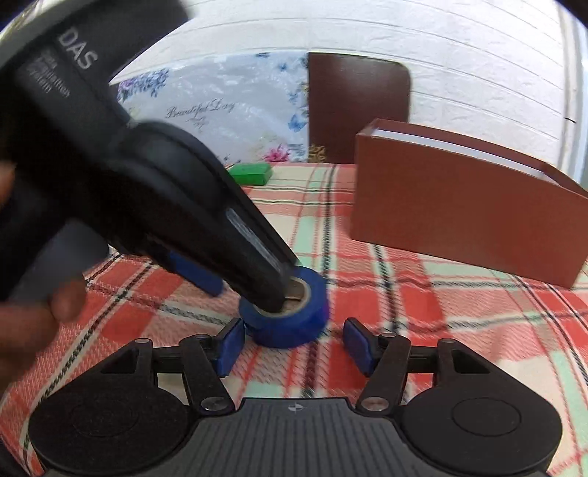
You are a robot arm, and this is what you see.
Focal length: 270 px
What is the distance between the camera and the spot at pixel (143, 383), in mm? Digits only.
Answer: 57
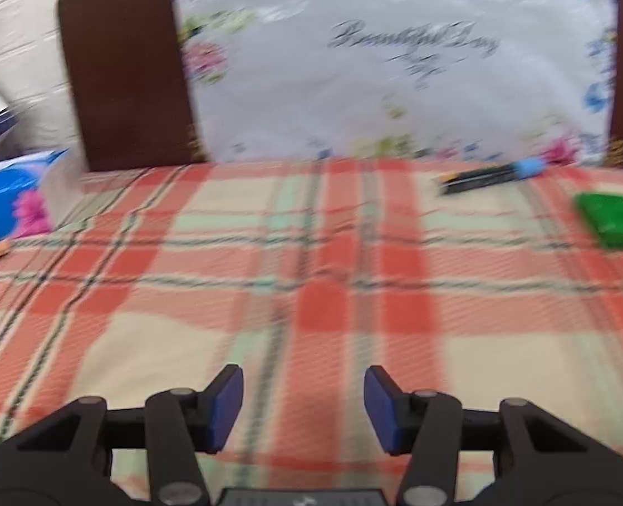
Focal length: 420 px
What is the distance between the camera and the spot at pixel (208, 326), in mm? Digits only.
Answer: 224
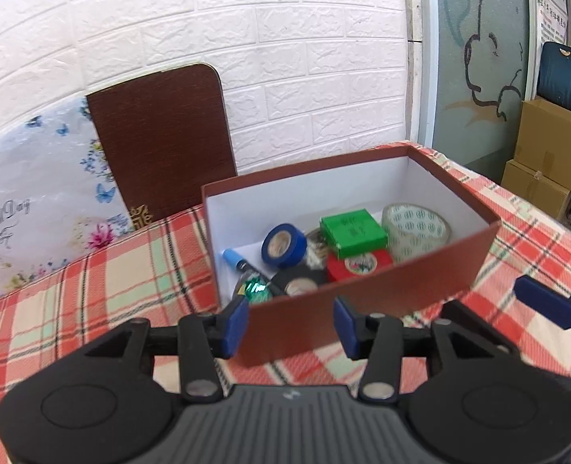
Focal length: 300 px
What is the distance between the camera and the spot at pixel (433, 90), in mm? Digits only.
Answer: 640
